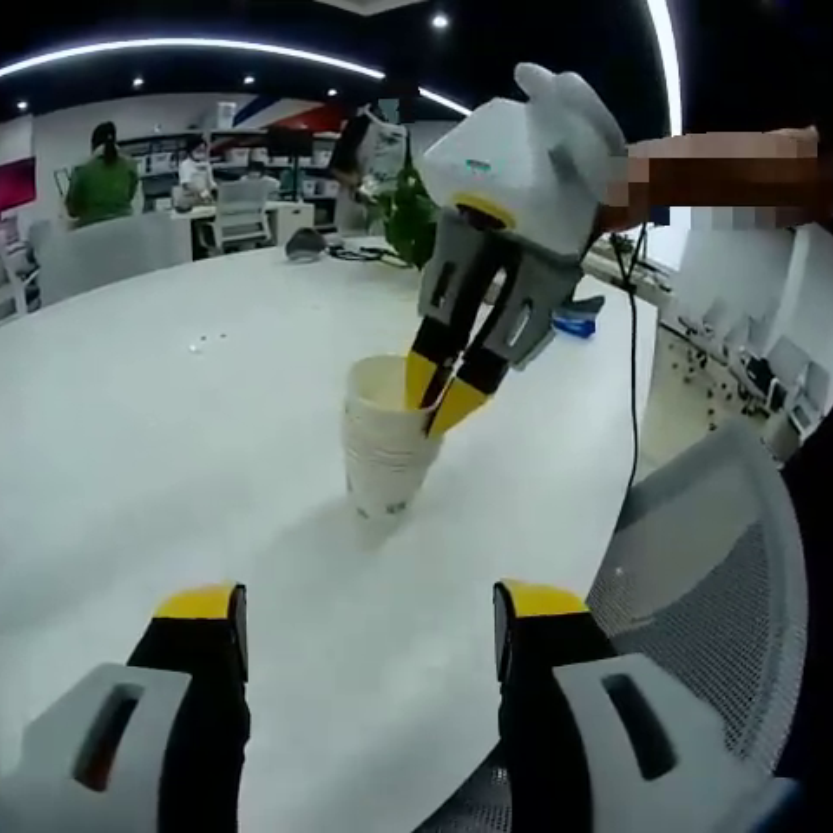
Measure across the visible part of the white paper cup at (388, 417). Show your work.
Real size ≈ 12.1 cm
Endpoints: (383, 357), (398, 514)
Apparent size = √((398 - 383)² + (514 - 357)²) = 158 px
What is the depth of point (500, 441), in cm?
41.4
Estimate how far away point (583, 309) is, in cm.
73.0
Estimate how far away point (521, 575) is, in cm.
27.2
